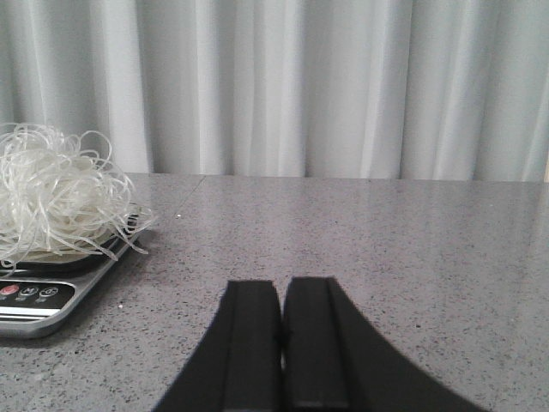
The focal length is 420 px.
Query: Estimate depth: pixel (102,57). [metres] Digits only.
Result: 0.705
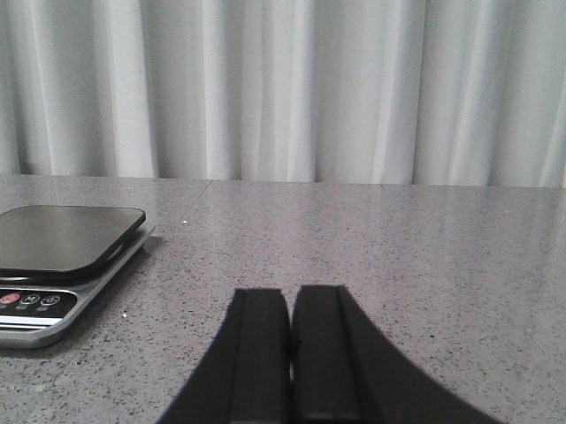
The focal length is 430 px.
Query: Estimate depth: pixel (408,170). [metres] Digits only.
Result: 0.726
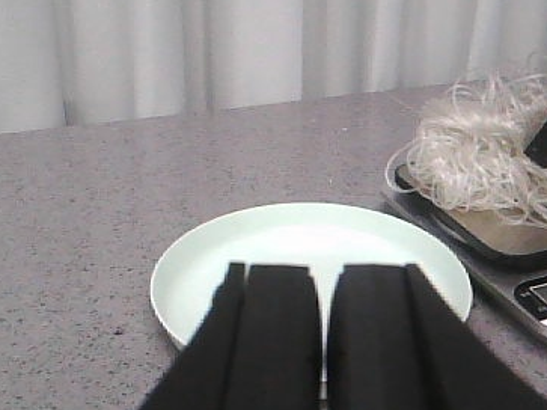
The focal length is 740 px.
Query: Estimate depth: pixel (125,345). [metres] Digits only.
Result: 0.415
